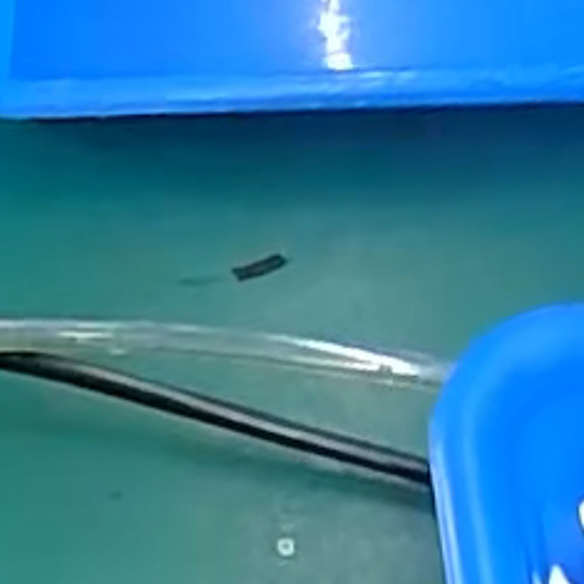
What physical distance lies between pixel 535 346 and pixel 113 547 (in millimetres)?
119

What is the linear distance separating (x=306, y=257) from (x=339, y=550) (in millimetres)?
77

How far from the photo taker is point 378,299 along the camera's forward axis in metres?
0.354

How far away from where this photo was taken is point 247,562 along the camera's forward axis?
0.312m

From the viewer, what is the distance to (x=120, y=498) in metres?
0.318

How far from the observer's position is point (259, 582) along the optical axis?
0.309 m

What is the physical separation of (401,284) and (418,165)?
33mm

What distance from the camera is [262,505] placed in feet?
1.051

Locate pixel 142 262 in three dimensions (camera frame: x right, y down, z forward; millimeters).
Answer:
(-37, -8, 351)

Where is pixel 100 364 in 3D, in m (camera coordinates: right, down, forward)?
(-0.042, 0.016, 0.312)

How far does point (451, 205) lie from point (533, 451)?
13.4cm

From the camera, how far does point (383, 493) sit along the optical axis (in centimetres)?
31.8

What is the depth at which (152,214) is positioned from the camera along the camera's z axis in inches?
14.09

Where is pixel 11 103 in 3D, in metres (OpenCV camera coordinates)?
(-0.071, -0.048, 0.351)

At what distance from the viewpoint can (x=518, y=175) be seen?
0.364m

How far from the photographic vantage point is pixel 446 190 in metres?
0.364
